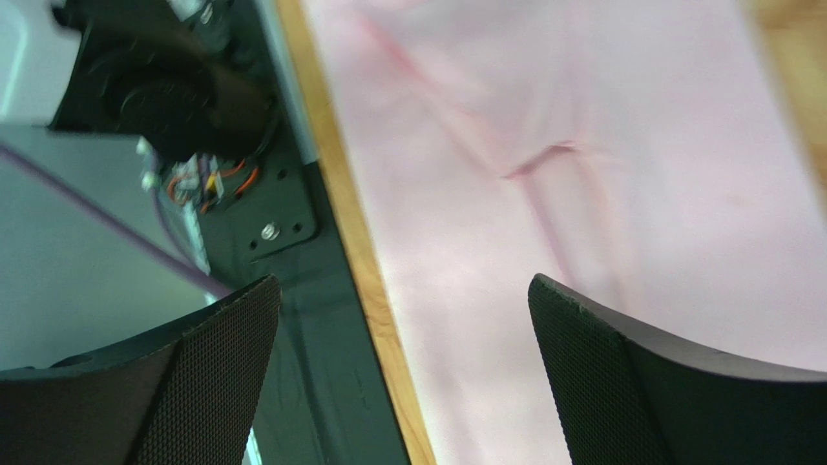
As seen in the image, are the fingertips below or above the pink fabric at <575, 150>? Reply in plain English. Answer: In the image, the fingertips are below the pink fabric at <575, 150>.
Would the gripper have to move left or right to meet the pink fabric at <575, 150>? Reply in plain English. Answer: To reach the pink fabric at <575, 150>, the hand has to go right.
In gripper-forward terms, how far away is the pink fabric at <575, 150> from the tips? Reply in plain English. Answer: Moving straight along its axis, the tool tip reaches the level of the pink fabric at <575, 150> after 11.0 cm.
